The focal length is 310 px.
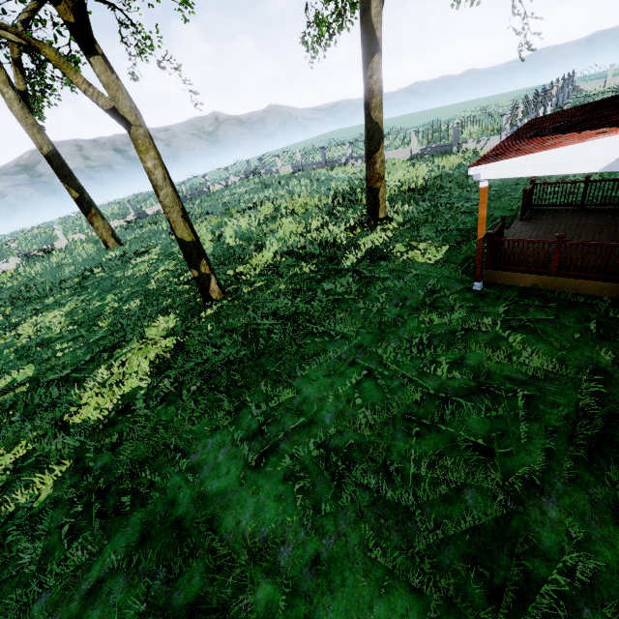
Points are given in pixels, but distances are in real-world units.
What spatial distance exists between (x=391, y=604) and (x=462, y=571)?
0.92 m

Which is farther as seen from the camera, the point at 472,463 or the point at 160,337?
the point at 160,337

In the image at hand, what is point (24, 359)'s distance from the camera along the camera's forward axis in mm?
10859

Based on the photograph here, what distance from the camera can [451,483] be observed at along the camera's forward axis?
14.7 feet

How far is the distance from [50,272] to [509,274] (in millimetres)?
23314

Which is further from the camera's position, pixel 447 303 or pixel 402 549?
pixel 447 303

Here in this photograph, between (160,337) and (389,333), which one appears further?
(160,337)

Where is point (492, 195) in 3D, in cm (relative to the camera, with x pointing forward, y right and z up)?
(1410, 835, 518)

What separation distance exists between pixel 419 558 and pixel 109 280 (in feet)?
59.5

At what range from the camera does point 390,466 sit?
16.1 ft

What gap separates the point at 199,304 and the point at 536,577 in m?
11.0

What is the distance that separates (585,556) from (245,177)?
41.9 m

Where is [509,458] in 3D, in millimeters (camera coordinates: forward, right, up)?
(4633, 2990, -2237)

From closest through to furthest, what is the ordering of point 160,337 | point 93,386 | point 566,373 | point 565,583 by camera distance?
1. point 565,583
2. point 566,373
3. point 93,386
4. point 160,337

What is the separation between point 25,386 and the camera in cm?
939

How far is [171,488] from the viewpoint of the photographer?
18.0ft

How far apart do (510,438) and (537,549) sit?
151 centimetres

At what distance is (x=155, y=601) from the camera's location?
13.3 feet

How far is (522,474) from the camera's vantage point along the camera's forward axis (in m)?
4.36

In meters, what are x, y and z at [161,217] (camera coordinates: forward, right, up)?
(28.98, -13.90, 8.65)

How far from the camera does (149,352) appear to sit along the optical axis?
9539mm

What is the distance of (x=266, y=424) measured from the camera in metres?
6.21

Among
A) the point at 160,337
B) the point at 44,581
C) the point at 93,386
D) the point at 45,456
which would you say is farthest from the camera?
the point at 160,337
